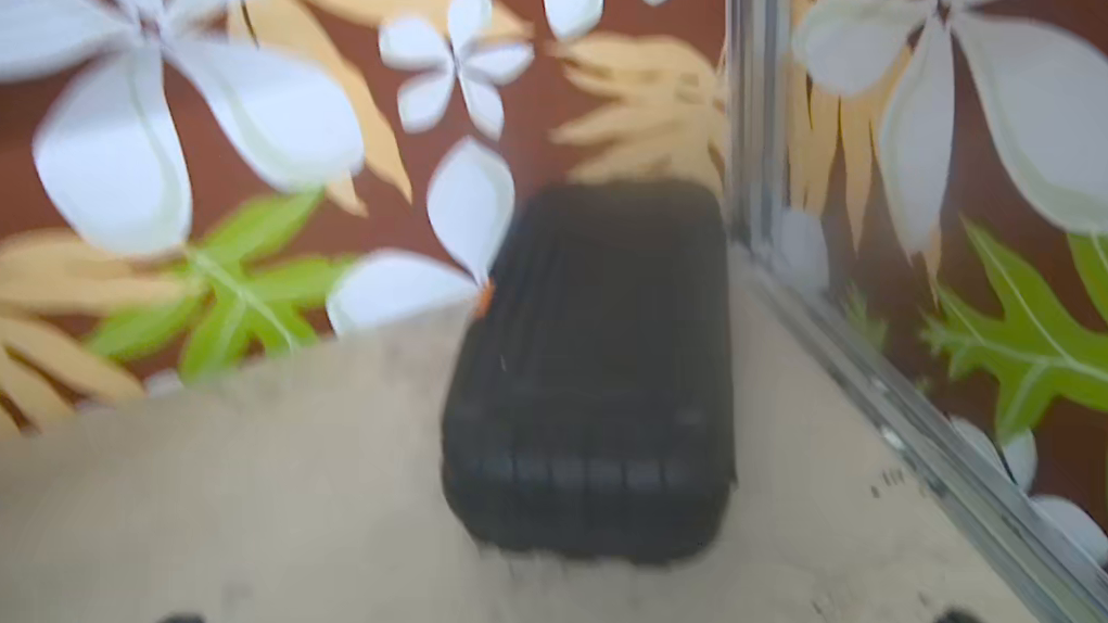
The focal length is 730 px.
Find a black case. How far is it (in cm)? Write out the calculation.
Position in the image: (591, 380)
Endpoints: (453, 371), (733, 371)
Span in pixels = 733 − 453 = 280 px
Actual span ≈ 14.1 cm
Depth = focal length × actual span ÷ span in pixels = 730 × 14.1 ÷ 280 = 36.8 cm
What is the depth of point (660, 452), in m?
0.319
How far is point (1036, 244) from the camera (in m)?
0.354
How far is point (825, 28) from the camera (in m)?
0.474
